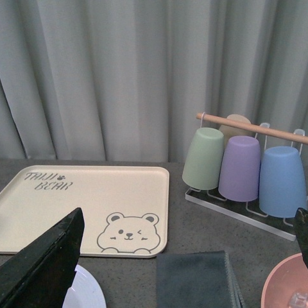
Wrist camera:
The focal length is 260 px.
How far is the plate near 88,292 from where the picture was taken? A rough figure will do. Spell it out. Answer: thirty-five centimetres
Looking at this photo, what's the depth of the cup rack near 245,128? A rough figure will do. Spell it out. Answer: forty-nine centimetres
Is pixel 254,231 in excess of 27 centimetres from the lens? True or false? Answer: true
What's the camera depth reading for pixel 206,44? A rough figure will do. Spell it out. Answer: fifty-six centimetres
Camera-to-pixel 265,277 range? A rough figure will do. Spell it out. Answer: thirty-nine centimetres
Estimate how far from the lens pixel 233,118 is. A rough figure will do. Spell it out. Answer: fifty-six centimetres
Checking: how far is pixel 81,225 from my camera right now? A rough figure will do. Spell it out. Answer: ten centimetres
